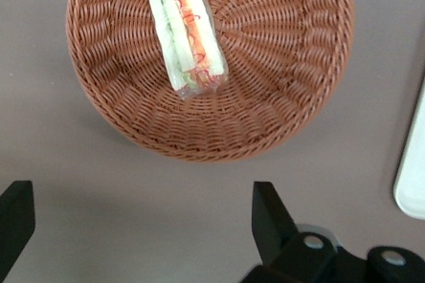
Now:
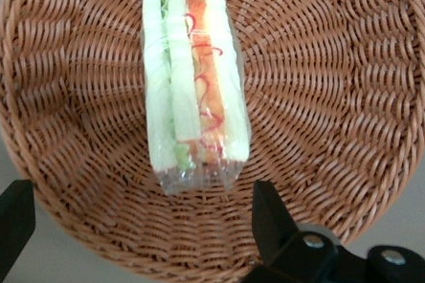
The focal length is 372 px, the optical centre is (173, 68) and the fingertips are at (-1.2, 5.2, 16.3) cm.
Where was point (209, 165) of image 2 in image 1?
[203, 81]
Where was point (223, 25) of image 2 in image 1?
[198, 0]
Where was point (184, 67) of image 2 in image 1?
[180, 31]
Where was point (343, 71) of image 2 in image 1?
[294, 3]
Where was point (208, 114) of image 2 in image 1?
[196, 54]
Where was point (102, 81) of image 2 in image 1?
[138, 51]
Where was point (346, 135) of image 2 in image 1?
[307, 45]
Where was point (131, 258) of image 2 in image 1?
[184, 152]
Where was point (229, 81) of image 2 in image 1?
[205, 33]
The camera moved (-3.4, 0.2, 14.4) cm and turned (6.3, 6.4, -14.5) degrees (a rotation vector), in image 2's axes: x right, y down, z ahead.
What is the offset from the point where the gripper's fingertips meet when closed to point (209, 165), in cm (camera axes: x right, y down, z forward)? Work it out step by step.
In image 1: (203, 81)
Lens distortion: small
Without the rotation = (203, 81) rotated by (-6.3, -6.4, 14.5) degrees = (152, 124)
Shift in x = 152 - 209 = -57 px
Pixels from centre = 152 - 173 = -21 px
Depth = (focal length · move right - pixels from centre · move ahead) / shift = (372 · (-3.4) - (-21) · 14.4) / (-57) = (-1264.8 - (-302.4)) / (-57) = -962.4 / (-57) = 16.9 cm
Right of the camera = (x - centre x) · depth / focal length = (209 - 173) · 16.9 / 372 = 1.6 cm
Down from the camera = (y - centre y) · depth / focal length = (165 - 68) · 16.9 / 372 = 4.4 cm
Offset = (right, down, depth) - fingertips = (1.6, 4.4, 16.9) - (-1.2, 5.2, 16.3) = (2.8, -0.8, 0.6) cm
Between the fingers? maybe
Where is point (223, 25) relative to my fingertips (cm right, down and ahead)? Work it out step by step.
In image 1: (198, 0)
Lens distortion: small
Without the rotation = (198, 0) rotated by (-6.3, -6.4, 14.5) degrees = (168, 44)
Shift in x = 168 - 223 = -55 px
Pixels from centre = 168 - 173 = -5 px
Depth = (focal length · move right - pixels from centre · move ahead) / shift = (372 · (-3.4) - (-5) · 14.4) / (-55) = (-1264.8 - (-72)) / (-55) = -1192.8 / (-55) = 21.7 cm
Right of the camera = (x - centre x) · depth / focal length = (223 - 173) · 21.7 / 372 = 2.9 cm
Down from the camera = (y - centre y) · depth / focal length = (25 - 68) · 21.7 / 372 = -2.5 cm
Offset = (right, down, depth) - fingertips = (2.9, -2.5, 21.7) - (-1.2, 5.2, 16.3) = (4.1, -7.7, 5.4) cm
Between the fingers? no
